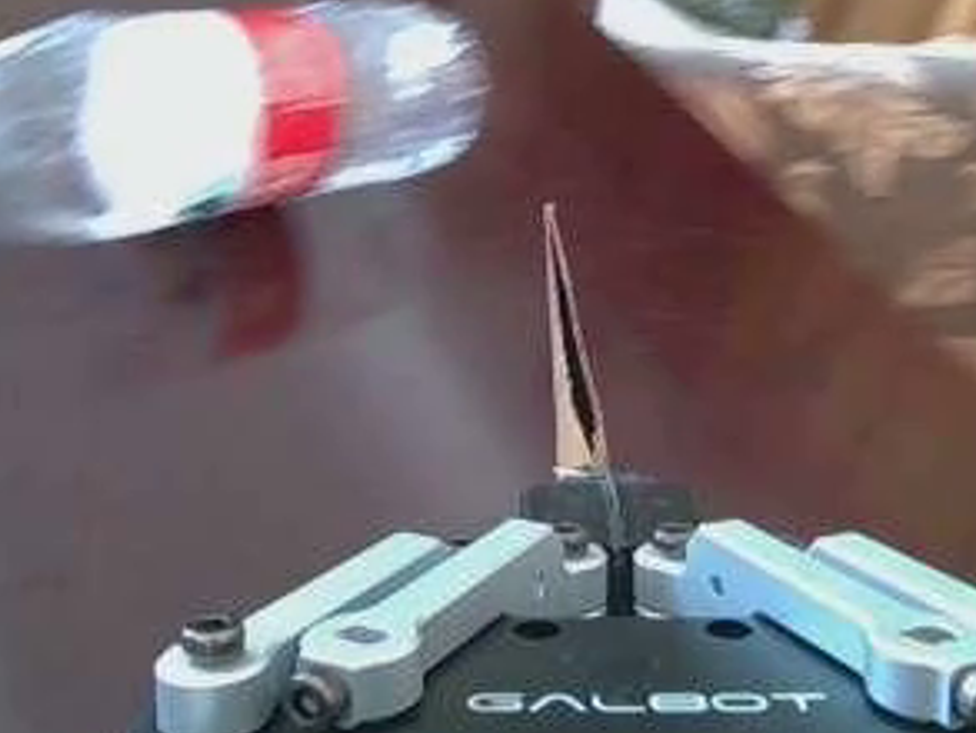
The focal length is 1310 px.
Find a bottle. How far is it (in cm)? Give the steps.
Location: (98, 128)
Edge pixels: (134, 15), (145, 231)
Span in the image = √((145 - 134)² + (231 - 15)²) = 216 px
True span ≈ 6.3 cm
Depth = focal length · true span / span in the image = 1310 · 6.3 / 216 = 38.2 cm
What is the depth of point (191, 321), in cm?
37.8
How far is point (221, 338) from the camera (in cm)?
37.6
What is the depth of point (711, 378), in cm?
41.8
